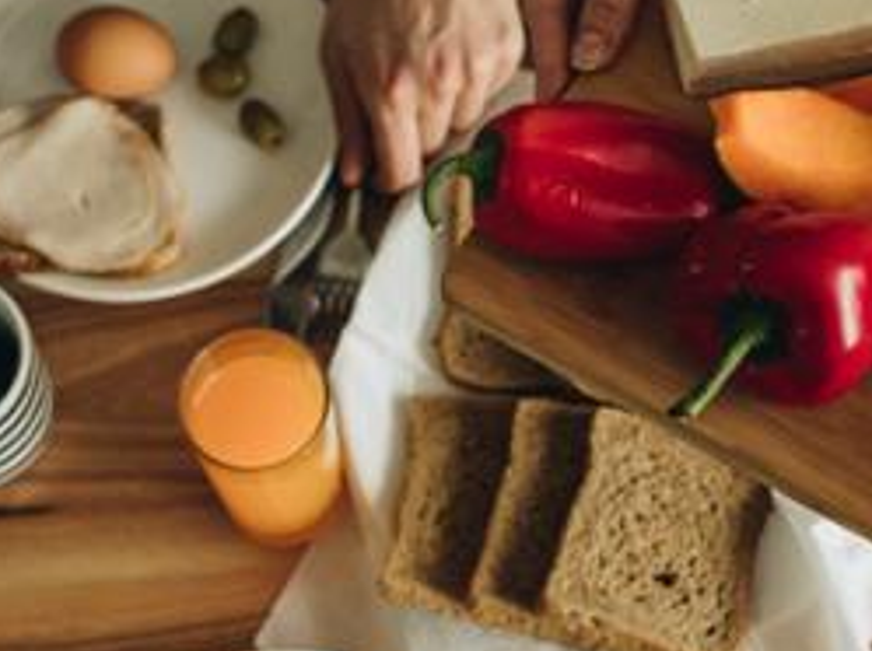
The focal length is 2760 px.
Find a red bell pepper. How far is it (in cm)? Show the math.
Pixel: (583, 183)
Opposite edges: (425, 180), (719, 183)
Span in the image = sqrt((719 - 425)^2 + (183 - 180)^2) = 294 px
Physical span ≈ 12.3 cm
Depth = focal length * physical span / span in the image = 2760 * 12.3 / 294 = 115.5 cm
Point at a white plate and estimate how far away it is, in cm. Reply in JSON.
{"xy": [194, 124], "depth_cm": 142.0}
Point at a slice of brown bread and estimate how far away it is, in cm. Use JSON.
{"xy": [660, 547], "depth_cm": 133.4}
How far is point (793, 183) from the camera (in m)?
1.15
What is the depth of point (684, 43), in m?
1.19
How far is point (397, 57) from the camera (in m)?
1.38
